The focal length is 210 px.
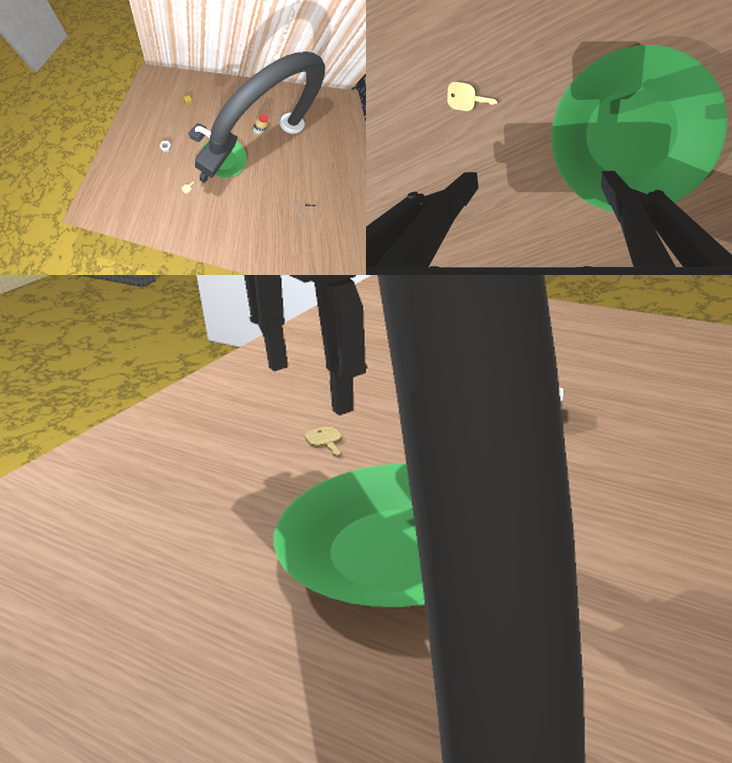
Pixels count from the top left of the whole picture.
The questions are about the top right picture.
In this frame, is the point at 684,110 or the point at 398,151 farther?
the point at 398,151

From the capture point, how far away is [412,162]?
241mm

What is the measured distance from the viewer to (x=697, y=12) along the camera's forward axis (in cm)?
19.7

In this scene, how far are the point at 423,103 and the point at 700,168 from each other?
0.959 feet

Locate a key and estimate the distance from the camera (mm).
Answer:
[465,96], 217 mm

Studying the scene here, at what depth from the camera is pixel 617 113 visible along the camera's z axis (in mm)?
218

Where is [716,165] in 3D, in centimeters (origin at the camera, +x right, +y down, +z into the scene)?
(18.4, 3.1, 23.5)

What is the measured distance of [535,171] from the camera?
0.241 meters

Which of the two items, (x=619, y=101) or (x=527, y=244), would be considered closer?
(x=619, y=101)

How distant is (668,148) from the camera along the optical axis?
227mm

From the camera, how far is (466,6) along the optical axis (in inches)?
7.84

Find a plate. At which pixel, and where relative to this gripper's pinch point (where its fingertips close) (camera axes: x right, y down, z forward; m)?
(639, 124), offset (0.101, -0.042, 0.078)

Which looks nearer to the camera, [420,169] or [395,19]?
[395,19]

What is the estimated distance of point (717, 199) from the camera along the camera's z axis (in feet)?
0.805

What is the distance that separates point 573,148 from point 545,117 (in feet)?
0.143

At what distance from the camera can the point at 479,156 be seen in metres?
0.237

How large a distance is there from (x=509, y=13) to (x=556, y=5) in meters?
0.044

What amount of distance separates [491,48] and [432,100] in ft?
0.269

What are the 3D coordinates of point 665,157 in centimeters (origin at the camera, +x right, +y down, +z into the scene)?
(12.4, 2.2, 22.9)
